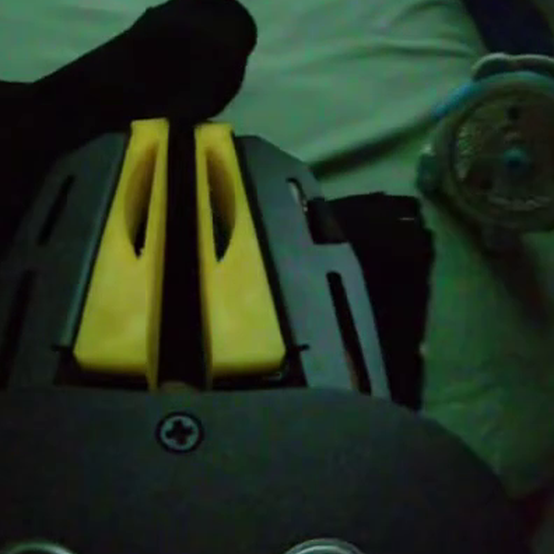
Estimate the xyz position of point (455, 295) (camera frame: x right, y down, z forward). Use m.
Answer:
(0.302, 0.047, 0.661)

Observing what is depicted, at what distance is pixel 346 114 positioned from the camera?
0.677m

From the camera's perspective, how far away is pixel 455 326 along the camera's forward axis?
642 mm

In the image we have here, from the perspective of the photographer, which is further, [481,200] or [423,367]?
[481,200]

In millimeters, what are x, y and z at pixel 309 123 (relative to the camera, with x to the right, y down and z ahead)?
(62, -254, 637)

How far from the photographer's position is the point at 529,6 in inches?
36.81

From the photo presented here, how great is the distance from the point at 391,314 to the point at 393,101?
484mm

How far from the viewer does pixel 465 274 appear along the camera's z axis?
681mm

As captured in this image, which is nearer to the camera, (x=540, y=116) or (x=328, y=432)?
(x=328, y=432)

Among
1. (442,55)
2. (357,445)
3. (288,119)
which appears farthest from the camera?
(442,55)

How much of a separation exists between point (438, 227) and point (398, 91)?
12.11 inches

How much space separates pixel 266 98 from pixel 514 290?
0.592 meters

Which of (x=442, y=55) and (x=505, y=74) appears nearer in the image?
(x=505, y=74)

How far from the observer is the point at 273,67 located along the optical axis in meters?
0.650

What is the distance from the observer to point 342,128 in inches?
25.82

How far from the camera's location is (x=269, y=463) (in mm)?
55

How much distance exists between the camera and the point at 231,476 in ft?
0.175

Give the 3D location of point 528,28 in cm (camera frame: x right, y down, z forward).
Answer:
(82.2, -66.0, 93.3)

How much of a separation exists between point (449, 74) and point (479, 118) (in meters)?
0.381

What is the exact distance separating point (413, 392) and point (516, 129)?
0.432 metres

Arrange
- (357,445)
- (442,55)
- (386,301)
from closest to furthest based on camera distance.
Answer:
(357,445) < (386,301) < (442,55)

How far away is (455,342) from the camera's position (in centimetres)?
63.4

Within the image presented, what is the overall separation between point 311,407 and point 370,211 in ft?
1.564
